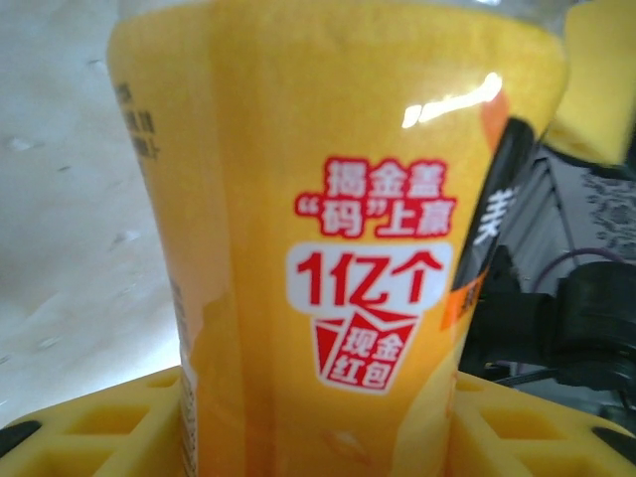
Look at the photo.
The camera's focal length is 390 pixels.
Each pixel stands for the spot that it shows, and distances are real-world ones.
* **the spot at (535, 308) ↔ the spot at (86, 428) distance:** 0.343 meters
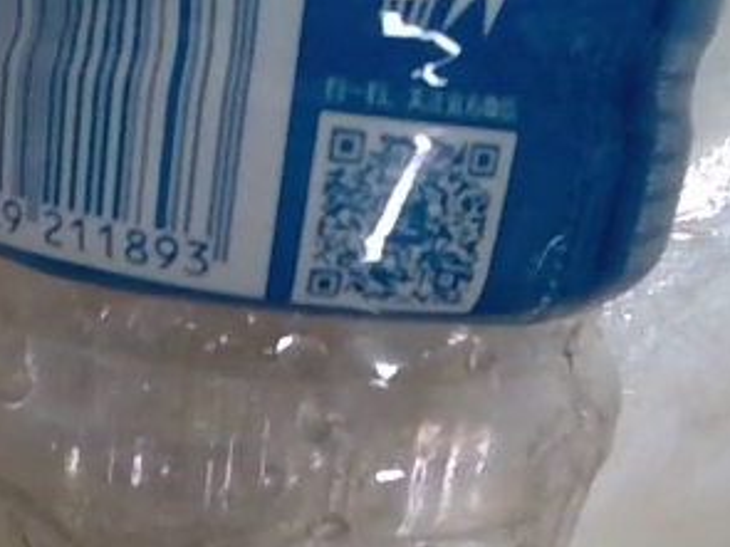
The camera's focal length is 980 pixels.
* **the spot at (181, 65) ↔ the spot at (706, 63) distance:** 0.086 meters
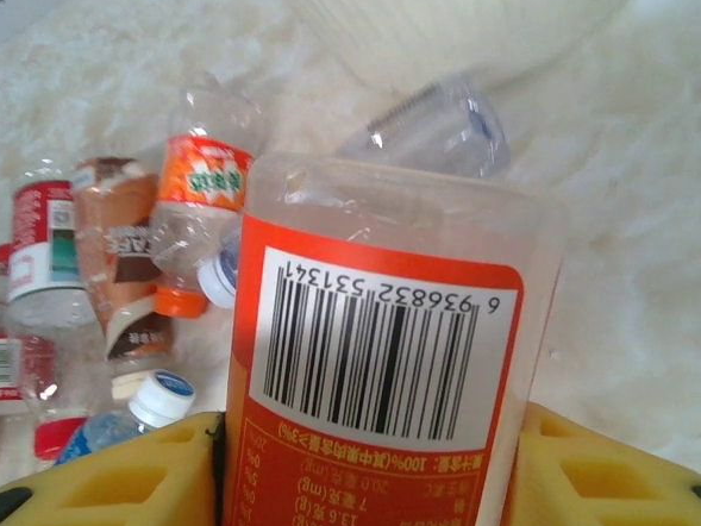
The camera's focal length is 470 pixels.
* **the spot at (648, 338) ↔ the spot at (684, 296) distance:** 0.024 meters
